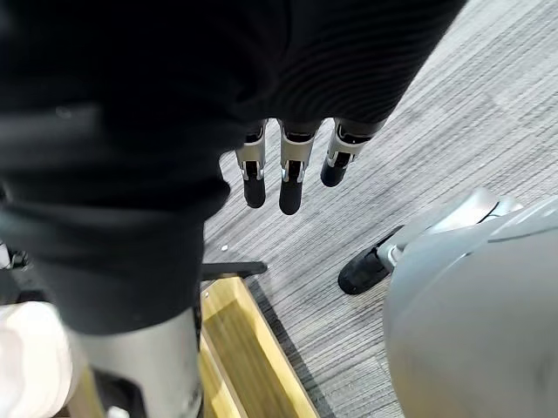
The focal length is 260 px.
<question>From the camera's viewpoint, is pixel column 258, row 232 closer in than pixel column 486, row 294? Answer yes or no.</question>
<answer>no</answer>
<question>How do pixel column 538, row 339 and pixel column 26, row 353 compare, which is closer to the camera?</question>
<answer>pixel column 538, row 339</answer>
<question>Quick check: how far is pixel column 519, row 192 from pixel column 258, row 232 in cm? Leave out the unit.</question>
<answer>48.9</answer>
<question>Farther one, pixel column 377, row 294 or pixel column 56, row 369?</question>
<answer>pixel column 377, row 294</answer>
